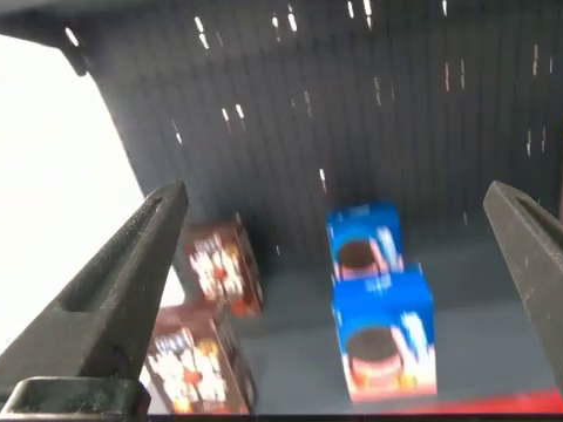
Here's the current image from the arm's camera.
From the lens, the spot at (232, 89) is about 0.57m away.
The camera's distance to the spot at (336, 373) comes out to 0.47m.
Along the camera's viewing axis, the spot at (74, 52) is 0.52m out.
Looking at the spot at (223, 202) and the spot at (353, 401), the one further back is the spot at (223, 202).
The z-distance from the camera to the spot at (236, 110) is 0.58m.
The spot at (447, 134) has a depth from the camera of 0.58m.
